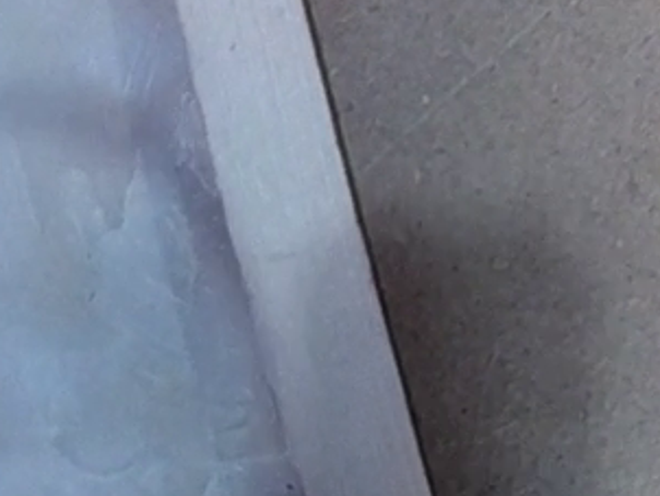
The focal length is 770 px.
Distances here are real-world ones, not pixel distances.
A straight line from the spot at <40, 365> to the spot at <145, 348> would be 0.018 meters long.
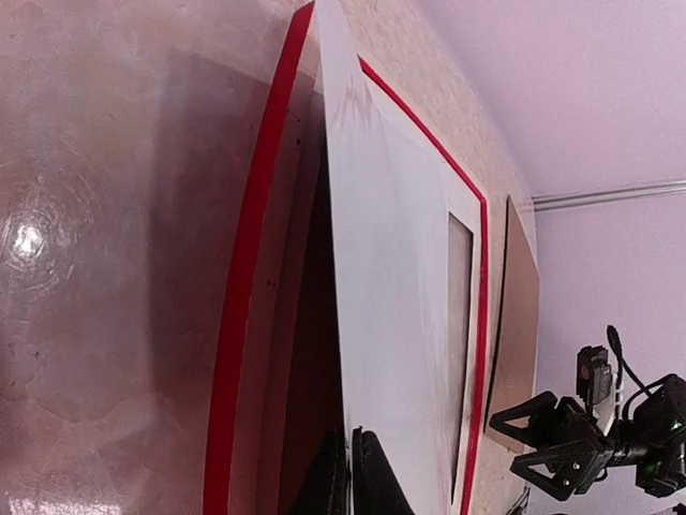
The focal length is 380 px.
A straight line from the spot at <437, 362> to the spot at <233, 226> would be 0.238 meters long.
